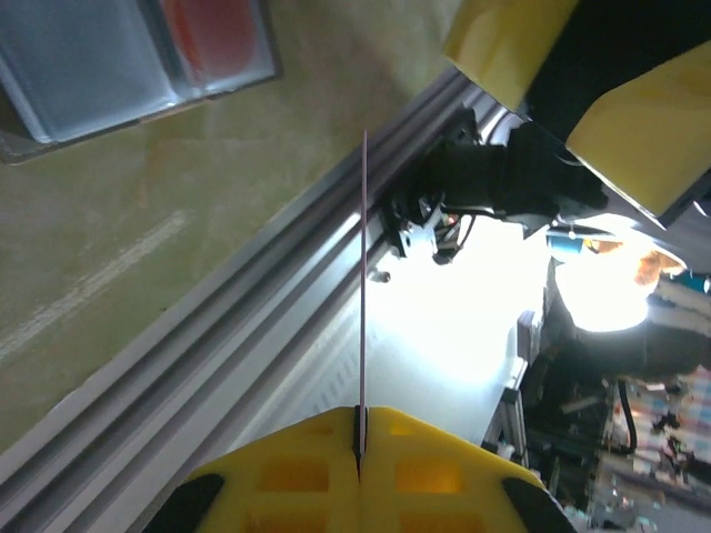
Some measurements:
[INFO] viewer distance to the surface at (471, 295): 23.0 inches.
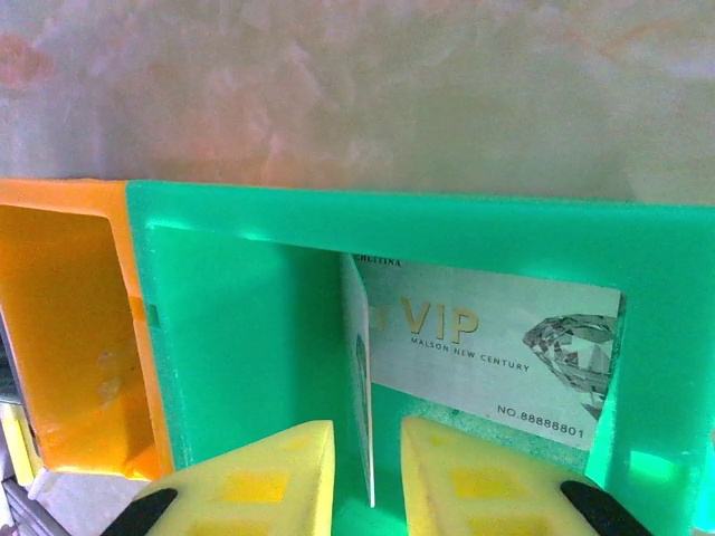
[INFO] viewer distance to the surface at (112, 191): 4.5 inches.
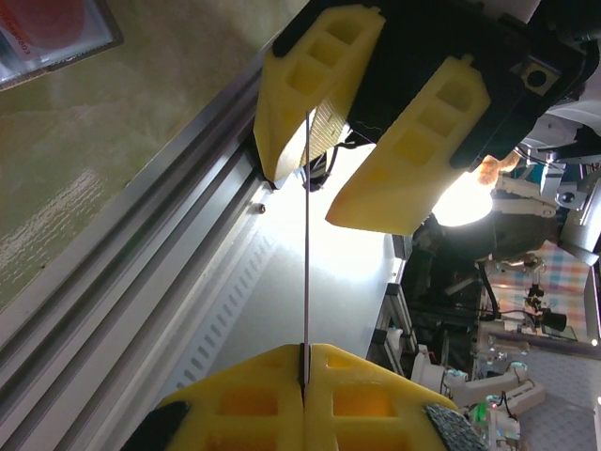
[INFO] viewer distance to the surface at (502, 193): 50.7 inches.
